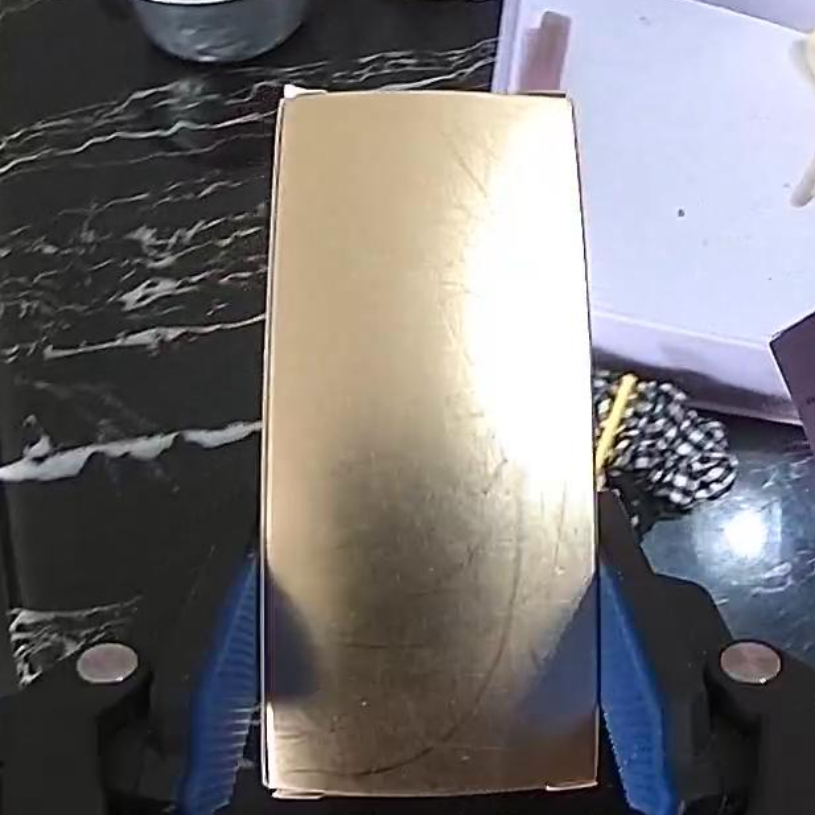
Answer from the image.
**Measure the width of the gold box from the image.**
Approx. 1.7 inches.

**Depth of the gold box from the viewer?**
Approx. 4.1 inches.

